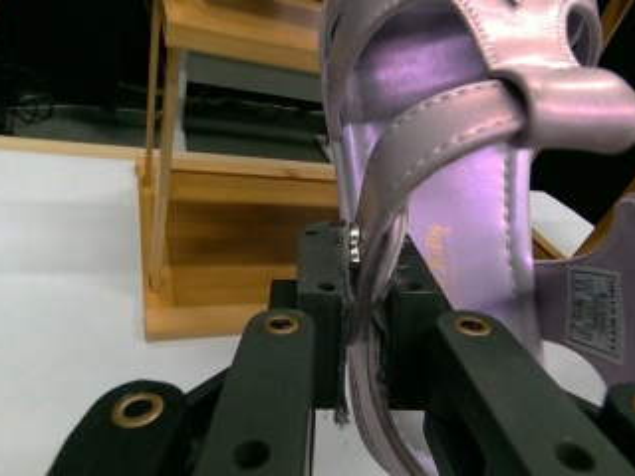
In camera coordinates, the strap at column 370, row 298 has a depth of 85 mm.
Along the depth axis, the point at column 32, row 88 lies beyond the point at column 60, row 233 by 1413 mm.
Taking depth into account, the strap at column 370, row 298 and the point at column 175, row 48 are 148 mm apart.
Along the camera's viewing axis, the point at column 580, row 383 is 350 mm out.
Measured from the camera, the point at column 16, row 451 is 201 mm away.
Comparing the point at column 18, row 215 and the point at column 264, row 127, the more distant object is the point at column 264, row 127.
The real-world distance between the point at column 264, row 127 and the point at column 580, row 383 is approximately 2027 mm.
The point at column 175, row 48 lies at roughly 178 mm from the camera.
